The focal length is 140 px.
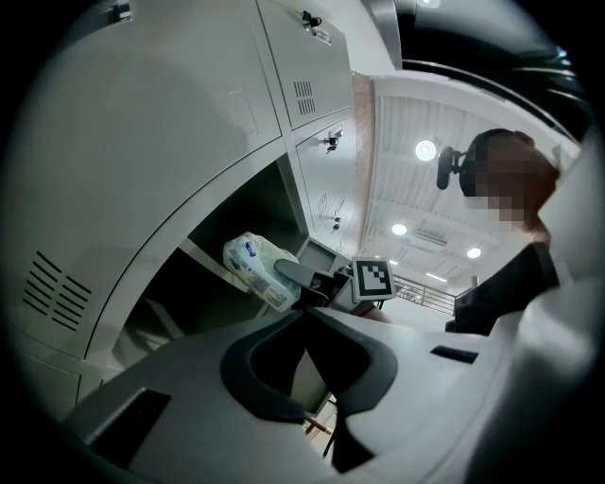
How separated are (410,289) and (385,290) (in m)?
5.825

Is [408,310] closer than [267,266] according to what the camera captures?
No

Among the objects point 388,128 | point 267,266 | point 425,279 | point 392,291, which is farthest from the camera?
point 425,279

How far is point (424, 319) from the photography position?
3.413 meters

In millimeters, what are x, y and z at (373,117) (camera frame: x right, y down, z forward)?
(1580, -2802, 2434)

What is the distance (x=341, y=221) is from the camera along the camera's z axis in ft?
2.304

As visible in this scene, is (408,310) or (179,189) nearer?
(179,189)

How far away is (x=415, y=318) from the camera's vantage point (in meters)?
3.567

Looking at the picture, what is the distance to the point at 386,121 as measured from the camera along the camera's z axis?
2406mm

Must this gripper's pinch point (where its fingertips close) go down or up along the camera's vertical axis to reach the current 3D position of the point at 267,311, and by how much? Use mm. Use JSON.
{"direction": "down", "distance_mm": 124}

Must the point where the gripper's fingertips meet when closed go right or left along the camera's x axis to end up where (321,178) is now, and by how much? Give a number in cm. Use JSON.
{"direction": "right", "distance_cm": 4.2}

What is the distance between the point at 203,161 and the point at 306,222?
28.8 cm

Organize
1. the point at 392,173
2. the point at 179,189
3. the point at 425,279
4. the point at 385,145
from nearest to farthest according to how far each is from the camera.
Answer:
the point at 179,189
the point at 385,145
the point at 392,173
the point at 425,279

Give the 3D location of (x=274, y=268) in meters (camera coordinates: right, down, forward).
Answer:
(-0.050, 0.048, 0.238)

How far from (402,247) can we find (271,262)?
5.791 m

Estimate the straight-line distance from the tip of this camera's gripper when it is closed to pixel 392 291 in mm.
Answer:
140

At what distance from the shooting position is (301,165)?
0.284m

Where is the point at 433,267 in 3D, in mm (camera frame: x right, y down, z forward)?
(4725, 952, 4117)

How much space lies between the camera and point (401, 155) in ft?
9.728

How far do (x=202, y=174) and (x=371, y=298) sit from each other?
0.262 m

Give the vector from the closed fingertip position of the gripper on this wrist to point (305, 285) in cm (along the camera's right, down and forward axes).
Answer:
(-0.5, 1.7, 10.7)

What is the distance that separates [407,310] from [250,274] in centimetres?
548.3

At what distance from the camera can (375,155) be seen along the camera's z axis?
321.0 centimetres

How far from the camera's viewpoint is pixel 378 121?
8.164ft

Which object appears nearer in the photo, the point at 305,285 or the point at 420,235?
the point at 305,285

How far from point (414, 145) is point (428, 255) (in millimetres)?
3599

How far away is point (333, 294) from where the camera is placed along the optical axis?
0.672ft
